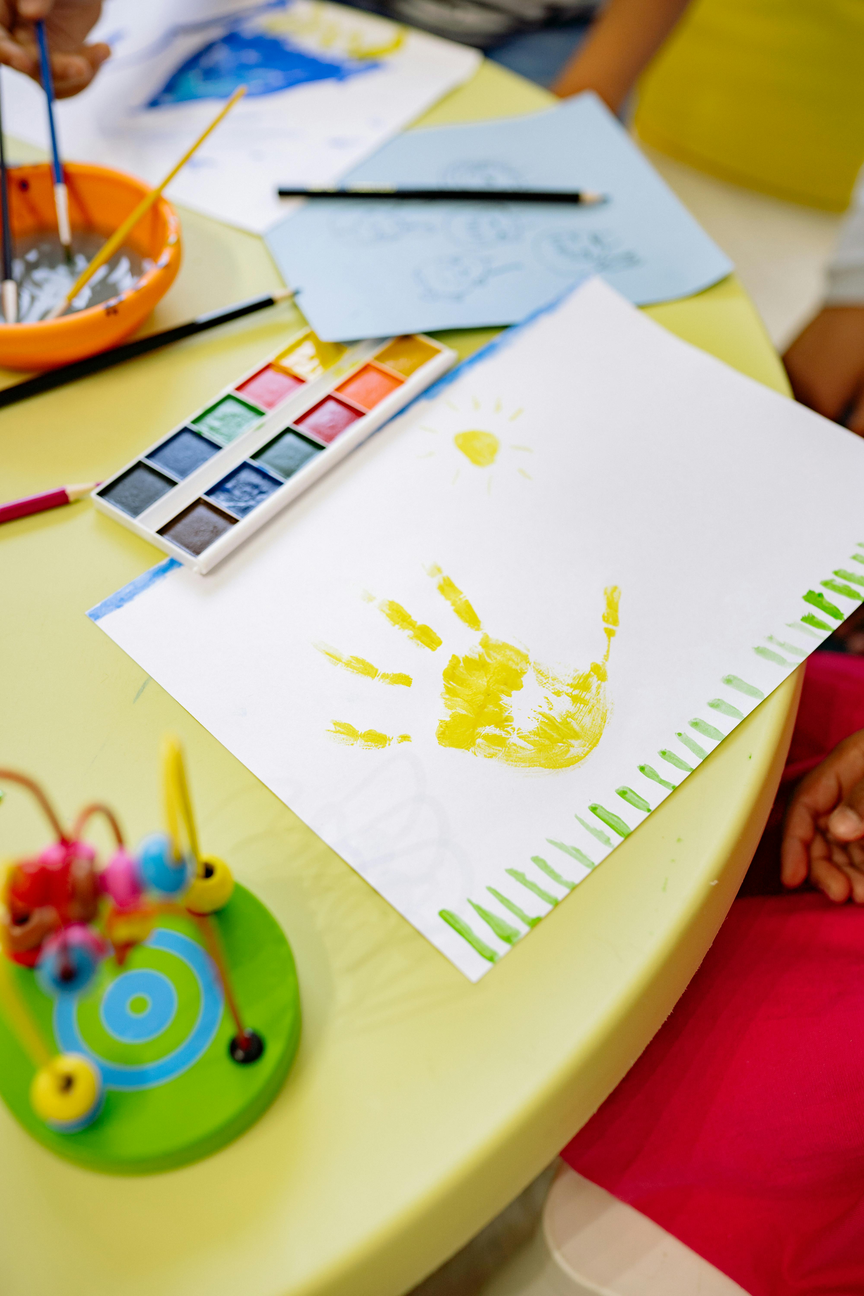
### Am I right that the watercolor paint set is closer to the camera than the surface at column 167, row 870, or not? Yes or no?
no

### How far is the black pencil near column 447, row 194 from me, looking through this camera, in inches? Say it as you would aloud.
twenty-five inches

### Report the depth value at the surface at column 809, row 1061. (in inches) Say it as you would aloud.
nineteen inches

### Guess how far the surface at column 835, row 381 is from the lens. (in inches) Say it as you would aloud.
twenty-six inches

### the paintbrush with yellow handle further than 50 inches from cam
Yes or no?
no

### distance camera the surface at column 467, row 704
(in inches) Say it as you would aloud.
eighteen inches

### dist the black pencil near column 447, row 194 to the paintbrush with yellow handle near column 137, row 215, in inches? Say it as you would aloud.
seven inches

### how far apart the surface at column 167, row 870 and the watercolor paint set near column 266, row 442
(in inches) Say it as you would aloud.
ten inches

